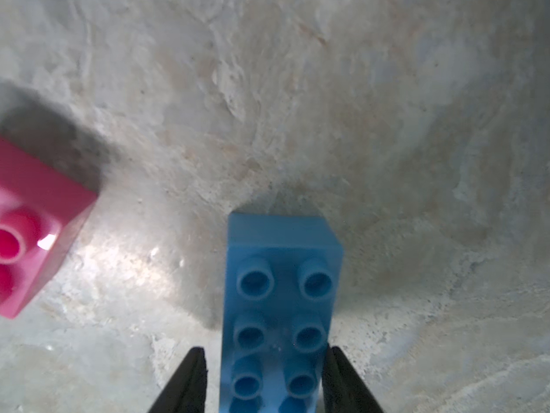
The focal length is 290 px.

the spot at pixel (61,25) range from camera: 7.0 centimetres
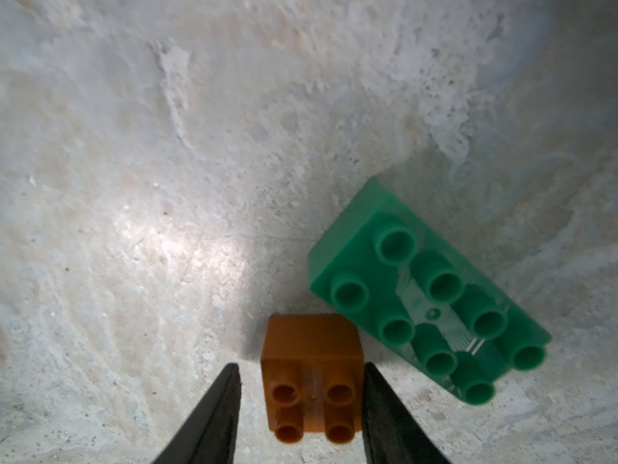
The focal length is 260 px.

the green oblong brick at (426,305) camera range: 7.2 centimetres
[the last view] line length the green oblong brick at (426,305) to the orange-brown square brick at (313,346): 3.4 centimetres
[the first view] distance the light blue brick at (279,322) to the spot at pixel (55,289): 7.5 centimetres
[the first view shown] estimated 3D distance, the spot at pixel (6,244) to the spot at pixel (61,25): 5.2 centimetres
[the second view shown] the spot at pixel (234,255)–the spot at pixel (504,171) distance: 8.8 centimetres
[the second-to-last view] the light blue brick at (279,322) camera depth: 8.4 centimetres
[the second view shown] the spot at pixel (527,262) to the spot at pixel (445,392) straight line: 5.9 centimetres
